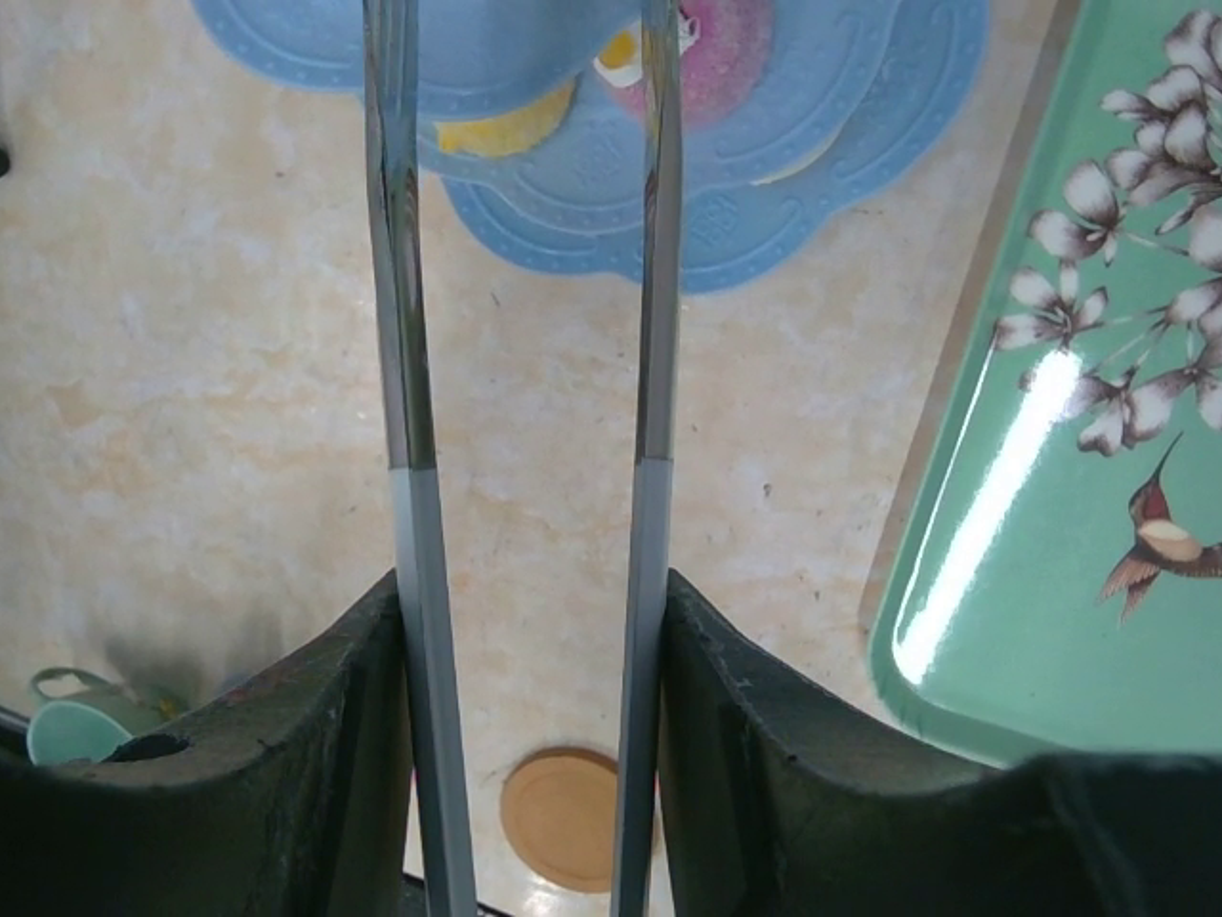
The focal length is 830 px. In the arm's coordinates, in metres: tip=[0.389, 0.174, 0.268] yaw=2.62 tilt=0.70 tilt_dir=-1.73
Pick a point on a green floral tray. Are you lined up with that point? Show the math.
Green floral tray: at (1125, 610)
Spot straight below the gripper: (700, 395)
Offset right in the image ≈ 0.185 m
Offset up in the image ≈ -0.083 m
Image right, in the arm's axes = (cos(yaw), sin(yaw)) = (cos(2.62), sin(2.62)) = (-0.867, 0.498)
Image up, in the arm's axes = (-sin(yaw), cos(yaw)) = (-0.498, -0.867)
Move = offset right · image right + offset up · image up = 0.185 · (-0.867, 0.498) + (-0.083) · (-0.498, -0.867) = (-0.119, 0.164) m
Goal = tip + move = (0.389, 0.174) + (-0.119, 0.164) = (0.270, 0.338) m
Length of the move = √((-0.119)² + 0.164²) = 0.203 m
Lined up (within 0.02 m)? 0.203 ≥ 0.02, so no
